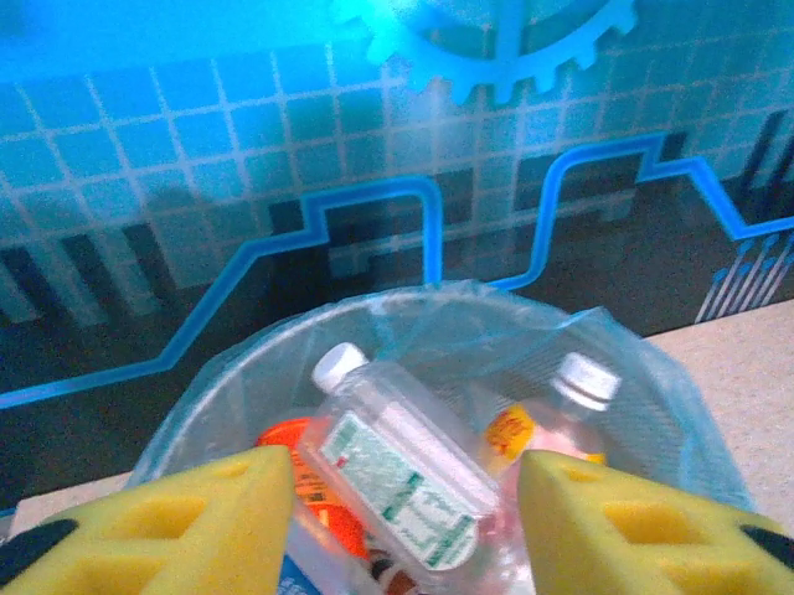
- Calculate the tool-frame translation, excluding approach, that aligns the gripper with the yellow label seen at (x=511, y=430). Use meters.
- 0.056 meters to the right, 0.103 meters down.
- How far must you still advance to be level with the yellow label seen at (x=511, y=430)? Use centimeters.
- 12.6 centimeters.
